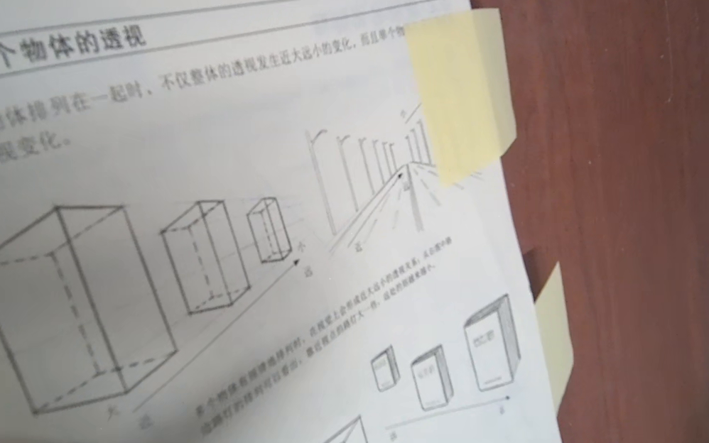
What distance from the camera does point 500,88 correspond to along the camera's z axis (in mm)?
204

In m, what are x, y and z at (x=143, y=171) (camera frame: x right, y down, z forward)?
(-0.049, -0.011, 0.105)

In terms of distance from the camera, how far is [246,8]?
121 mm

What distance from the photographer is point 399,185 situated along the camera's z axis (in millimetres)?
160

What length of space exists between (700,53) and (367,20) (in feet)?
1.256

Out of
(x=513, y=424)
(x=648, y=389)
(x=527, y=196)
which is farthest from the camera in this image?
(x=648, y=389)

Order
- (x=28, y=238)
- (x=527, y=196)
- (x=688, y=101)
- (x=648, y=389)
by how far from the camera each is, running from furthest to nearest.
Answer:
(x=688, y=101) > (x=648, y=389) > (x=527, y=196) > (x=28, y=238)

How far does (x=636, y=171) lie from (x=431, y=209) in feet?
0.702

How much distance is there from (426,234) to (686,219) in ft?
1.010

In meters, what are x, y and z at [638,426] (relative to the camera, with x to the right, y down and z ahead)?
(0.178, 0.121, 0.321)

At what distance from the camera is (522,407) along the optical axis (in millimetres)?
206

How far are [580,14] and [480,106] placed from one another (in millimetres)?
124

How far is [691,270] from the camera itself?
39.0 centimetres

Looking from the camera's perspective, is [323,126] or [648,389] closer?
[323,126]

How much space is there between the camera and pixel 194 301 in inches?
4.48

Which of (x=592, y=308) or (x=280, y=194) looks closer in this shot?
(x=280, y=194)

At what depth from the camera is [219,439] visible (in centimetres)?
11.8

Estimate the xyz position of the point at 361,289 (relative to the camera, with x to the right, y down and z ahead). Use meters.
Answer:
(0.001, 0.020, 0.149)

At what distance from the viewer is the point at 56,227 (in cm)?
9.4

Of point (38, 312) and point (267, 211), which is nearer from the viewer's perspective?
point (38, 312)

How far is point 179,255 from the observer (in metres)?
0.111

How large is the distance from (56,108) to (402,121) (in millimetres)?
103

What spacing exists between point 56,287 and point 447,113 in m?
0.135
